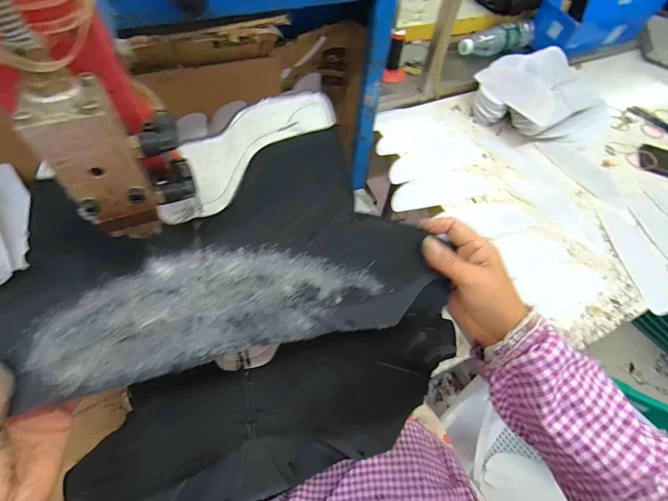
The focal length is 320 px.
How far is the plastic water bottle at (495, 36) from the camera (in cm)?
87.4
